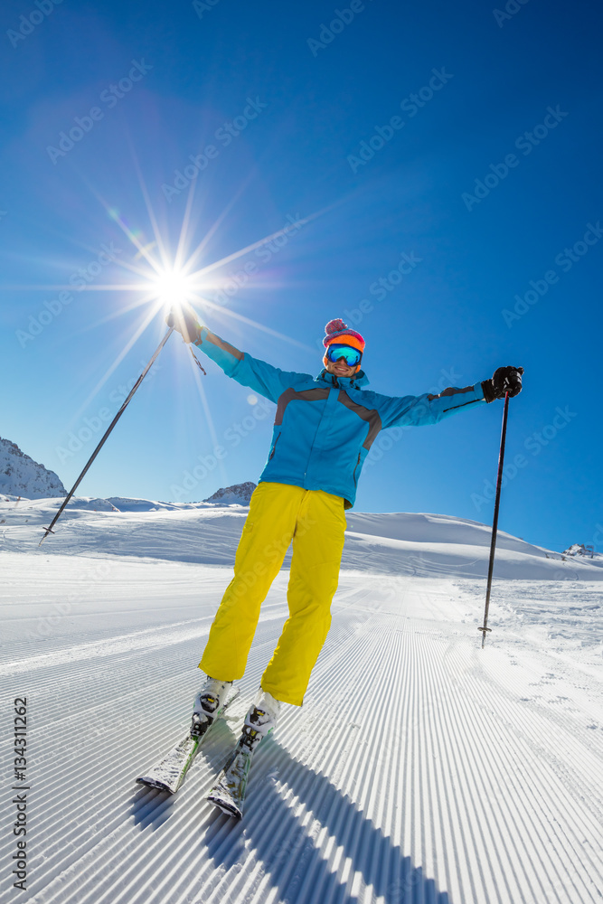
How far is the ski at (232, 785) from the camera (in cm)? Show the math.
Endpoints: (253, 753), (221, 809)
Physical size ≈ 21.5 cm
Size in pixels = √((253 − 221)² + (809 − 753)²) = 64 px
Focal length ≈ 400 px
Distance = focal length × physical size / size in pixels = 400 × 21.5 / 64 = 134.4 cm
